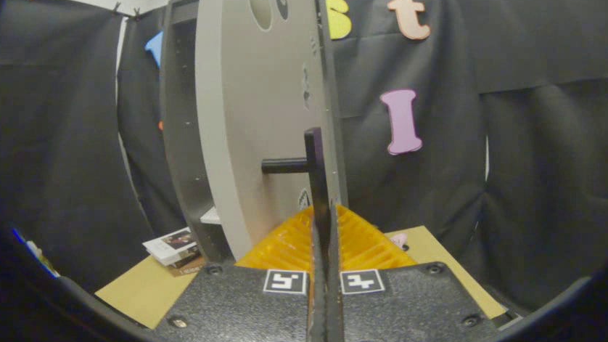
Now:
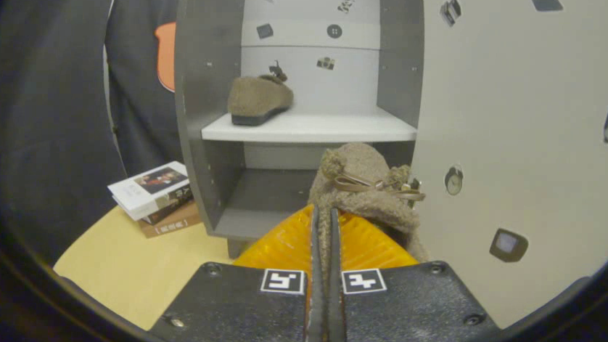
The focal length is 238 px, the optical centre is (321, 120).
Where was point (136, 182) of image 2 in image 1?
[163, 241]
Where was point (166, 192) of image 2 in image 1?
[186, 248]
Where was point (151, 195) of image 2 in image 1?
[175, 250]
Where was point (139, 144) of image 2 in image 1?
[162, 212]
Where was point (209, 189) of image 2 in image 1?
[210, 248]
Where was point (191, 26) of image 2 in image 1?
[178, 158]
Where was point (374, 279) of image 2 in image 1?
on the gripper
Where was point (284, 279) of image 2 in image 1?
on the gripper
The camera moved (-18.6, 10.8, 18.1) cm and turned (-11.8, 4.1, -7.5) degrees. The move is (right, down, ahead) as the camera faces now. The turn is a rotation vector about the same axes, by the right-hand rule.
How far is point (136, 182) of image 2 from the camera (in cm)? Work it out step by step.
In image 1: (163, 241)
Lens distortion: too large to triangulate
Estimated depth ~ 46.1 cm
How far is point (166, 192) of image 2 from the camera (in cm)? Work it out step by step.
In image 1: (186, 248)
Lens distortion: too large to triangulate
Estimated depth ~ 45.0 cm
